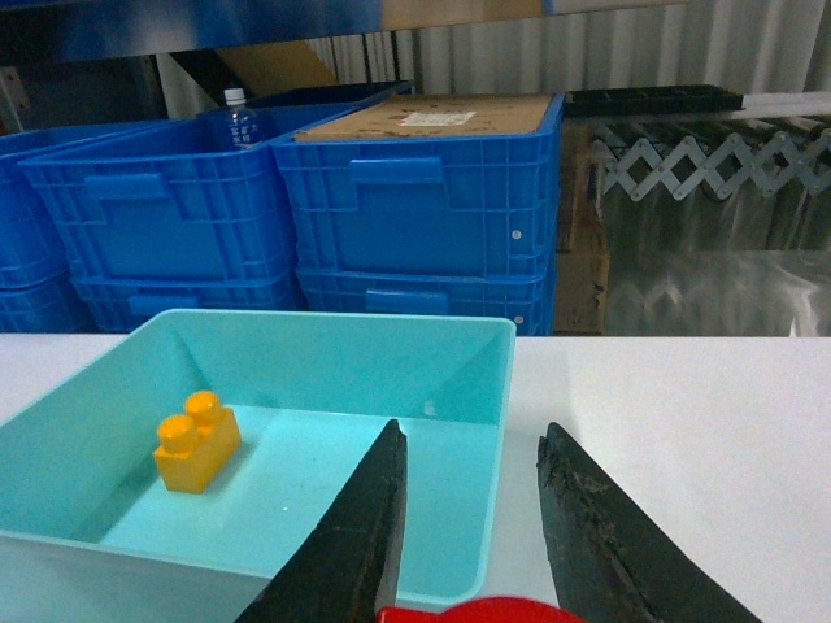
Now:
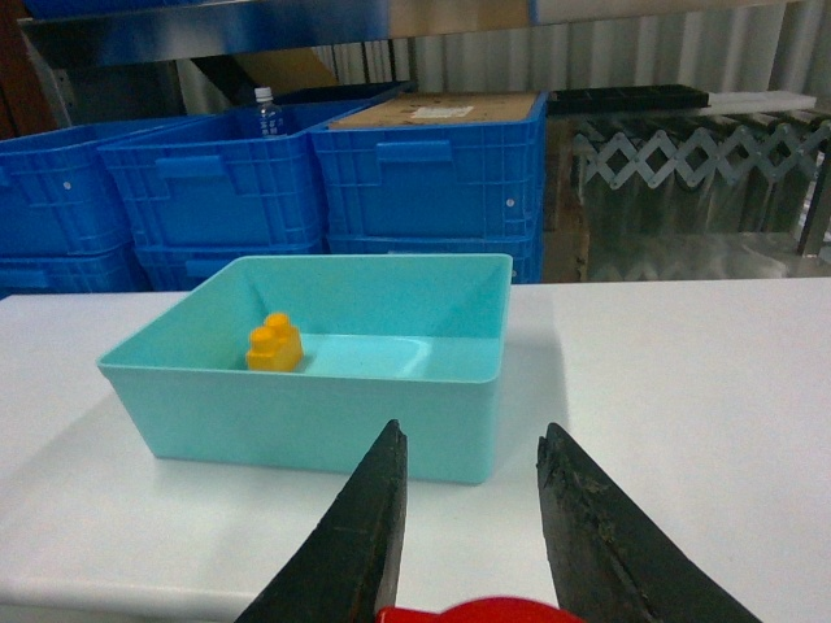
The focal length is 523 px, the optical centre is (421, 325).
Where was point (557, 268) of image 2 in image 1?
[571, 295]
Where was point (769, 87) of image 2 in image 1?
[805, 87]
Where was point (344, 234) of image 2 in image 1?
[316, 267]
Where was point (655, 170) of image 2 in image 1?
[681, 180]
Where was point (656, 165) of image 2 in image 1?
[683, 175]
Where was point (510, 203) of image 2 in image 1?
[517, 235]
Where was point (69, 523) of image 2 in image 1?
out of view
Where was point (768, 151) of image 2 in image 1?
[809, 159]
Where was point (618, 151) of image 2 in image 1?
[641, 158]
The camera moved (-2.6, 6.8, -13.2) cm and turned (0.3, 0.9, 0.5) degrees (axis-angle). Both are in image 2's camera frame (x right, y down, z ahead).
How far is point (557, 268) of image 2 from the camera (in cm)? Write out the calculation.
In image 1: (571, 295)
Lens distortion: small
Corrected for the turn = (571, 295) rotated by (-0.3, -0.9, -0.5) degrees = (562, 297)
Shift in y = 297 - 268 = 29 px
Pixels from centre = 297 - 325 = -28 px
Depth = (focal length * move down - pixels from centre * move ahead) / shift = (523 * 6.8 - (-28) * (-13.2)) / 29 = (3556.4 - 369.6) / 29 = 3186.8 / 29 = 109.9 cm
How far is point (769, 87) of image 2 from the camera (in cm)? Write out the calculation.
In image 1: (805, 87)
Lens distortion: small
Corrected for the turn = (805, 87) rotated by (-0.3, -0.9, -0.5) degrees = (790, 90)
Shift in x = 790 - 769 = 21 px
Pixels from centre = 790 - 421 = 369 px
Depth = (focal length * move right - pixels from centre * move ahead) / shift = (523 * (-2.6) - 369 * (-13.2)) / 21 = (-1359.8 - (-4870.8)) / 21 = 3511 / 21 = 167.2 cm
